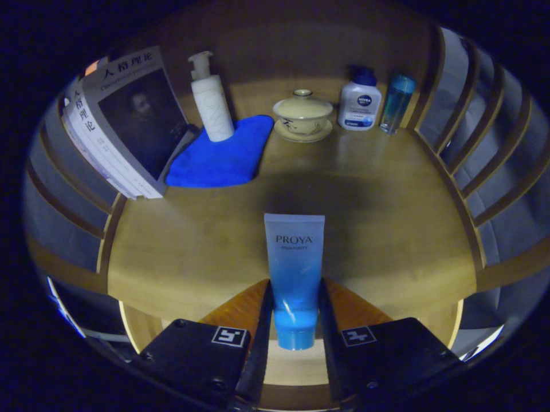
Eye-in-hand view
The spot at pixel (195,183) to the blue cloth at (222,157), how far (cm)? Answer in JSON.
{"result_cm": 5.4}
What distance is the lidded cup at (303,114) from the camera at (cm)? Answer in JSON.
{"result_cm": 20.2}
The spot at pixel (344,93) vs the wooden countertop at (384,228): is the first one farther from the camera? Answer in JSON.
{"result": true}
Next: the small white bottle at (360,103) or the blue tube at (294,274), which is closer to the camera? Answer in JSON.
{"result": "blue tube"}
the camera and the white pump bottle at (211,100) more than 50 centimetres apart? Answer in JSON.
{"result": false}
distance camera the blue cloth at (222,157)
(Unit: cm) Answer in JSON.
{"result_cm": 23.5}
